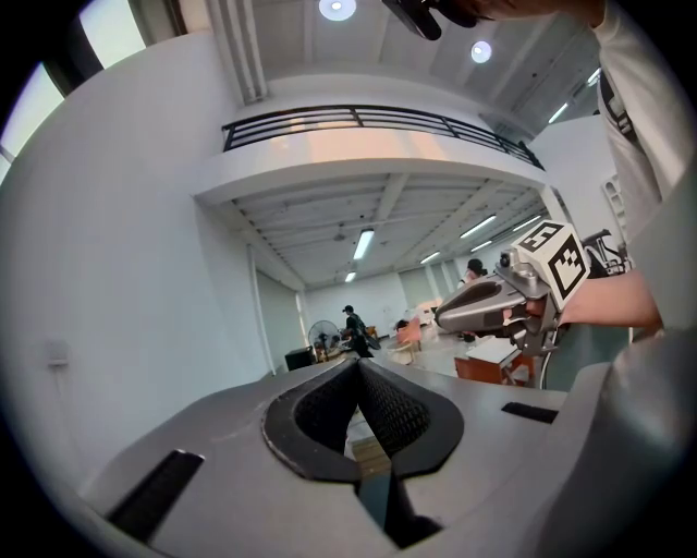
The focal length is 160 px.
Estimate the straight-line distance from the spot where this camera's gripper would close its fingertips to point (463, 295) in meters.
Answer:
0.19

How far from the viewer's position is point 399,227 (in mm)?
3417

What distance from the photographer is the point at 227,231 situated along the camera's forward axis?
5.139ft

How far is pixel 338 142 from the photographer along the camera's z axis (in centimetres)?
124.0

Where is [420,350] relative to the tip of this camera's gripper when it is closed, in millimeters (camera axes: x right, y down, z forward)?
(1803, 1878, 3909)

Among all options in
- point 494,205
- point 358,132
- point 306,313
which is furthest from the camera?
point 306,313

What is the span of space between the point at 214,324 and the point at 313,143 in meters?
1.76

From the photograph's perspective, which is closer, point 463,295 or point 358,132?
point 463,295

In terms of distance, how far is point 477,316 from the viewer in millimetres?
148

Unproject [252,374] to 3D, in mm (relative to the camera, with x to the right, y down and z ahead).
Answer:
(-1047, 1004, 1422)

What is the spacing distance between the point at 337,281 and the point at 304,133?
14.524ft

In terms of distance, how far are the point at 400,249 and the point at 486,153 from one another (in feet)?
11.11

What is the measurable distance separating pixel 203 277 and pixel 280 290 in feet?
9.12

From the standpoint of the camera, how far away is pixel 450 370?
97.86 inches

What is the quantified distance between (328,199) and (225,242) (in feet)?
4.43

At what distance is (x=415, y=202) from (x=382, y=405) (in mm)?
3064

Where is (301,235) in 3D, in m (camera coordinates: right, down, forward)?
(-0.900, -0.734, 2.762)

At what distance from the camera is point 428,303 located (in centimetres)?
547.6

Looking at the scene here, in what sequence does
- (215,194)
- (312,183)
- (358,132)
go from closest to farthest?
(215,194) < (358,132) < (312,183)

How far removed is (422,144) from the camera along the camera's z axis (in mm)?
1371

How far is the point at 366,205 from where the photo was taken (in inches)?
94.68

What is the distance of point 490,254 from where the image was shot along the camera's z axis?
4618 millimetres

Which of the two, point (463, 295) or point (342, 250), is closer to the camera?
point (463, 295)

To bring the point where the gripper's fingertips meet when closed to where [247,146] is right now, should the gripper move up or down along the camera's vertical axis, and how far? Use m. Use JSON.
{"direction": "up", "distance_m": 1.279}

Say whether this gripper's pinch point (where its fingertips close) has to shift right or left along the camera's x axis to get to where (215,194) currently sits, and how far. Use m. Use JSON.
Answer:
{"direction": "left", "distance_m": 1.203}

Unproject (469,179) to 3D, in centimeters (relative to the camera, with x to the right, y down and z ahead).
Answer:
(193.5, -163.5, 215.7)

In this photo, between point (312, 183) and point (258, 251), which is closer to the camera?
point (312, 183)
